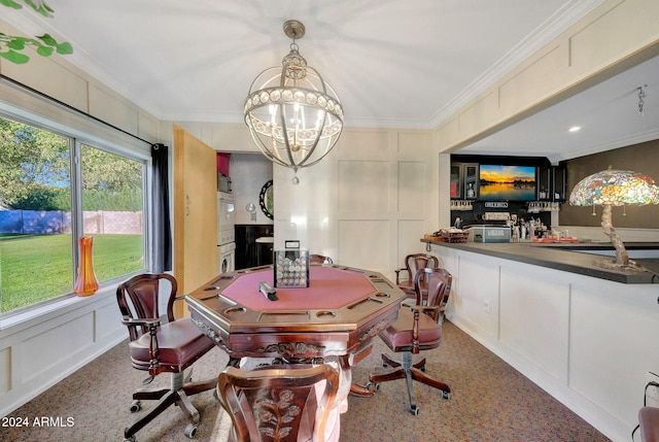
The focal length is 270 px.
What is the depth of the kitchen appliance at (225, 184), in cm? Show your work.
Edges: (224, 174), (224, 192)
Actual size ≈ 29.5 cm
Size in the image = 192 - 174 = 18 px
Distance from the camera = focal length * actual size / size in the image = 270 * 29.5 / 18 = 442.5 cm
